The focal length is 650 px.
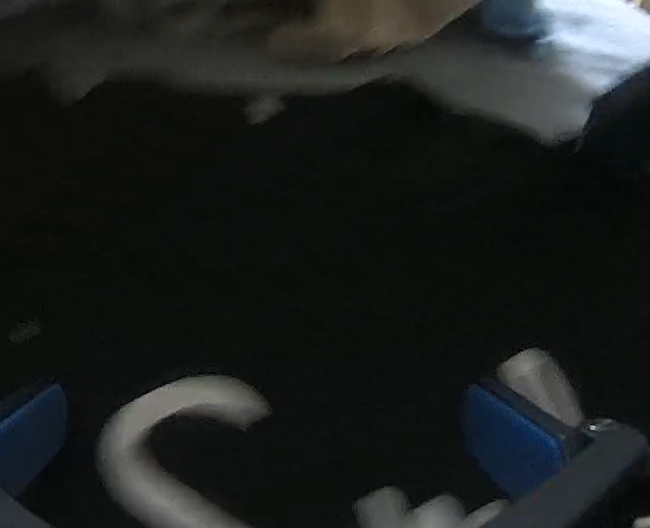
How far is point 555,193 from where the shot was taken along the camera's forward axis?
0.300 meters

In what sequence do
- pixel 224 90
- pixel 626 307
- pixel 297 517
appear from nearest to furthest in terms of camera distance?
pixel 297 517 → pixel 626 307 → pixel 224 90

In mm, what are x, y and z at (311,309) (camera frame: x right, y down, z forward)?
(-4, 14, 198)

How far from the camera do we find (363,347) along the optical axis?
0.191 m

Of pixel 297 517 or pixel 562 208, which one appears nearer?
pixel 297 517

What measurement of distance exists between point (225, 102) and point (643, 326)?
20.6cm

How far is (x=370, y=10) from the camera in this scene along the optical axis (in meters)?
0.360

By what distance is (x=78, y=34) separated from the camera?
32.3 cm

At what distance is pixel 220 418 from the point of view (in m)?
0.159

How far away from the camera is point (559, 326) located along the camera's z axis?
0.224 meters

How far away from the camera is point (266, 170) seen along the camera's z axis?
0.253 meters

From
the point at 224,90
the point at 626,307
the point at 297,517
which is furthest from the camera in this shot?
the point at 224,90

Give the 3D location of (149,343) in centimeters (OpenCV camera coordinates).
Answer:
(-4.7, 2.2, 17.2)

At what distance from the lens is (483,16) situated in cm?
46.8

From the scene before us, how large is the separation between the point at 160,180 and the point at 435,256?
104 mm

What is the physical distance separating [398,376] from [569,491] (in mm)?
107

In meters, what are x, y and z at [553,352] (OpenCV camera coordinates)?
(0.078, 0.031, 0.213)

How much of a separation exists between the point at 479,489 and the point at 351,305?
7.1 cm

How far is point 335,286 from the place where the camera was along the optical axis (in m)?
0.209

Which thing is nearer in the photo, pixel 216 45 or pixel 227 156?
pixel 227 156

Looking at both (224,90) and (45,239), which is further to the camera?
(224,90)

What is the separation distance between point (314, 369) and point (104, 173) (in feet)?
0.360

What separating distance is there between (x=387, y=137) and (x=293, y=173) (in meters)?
0.065
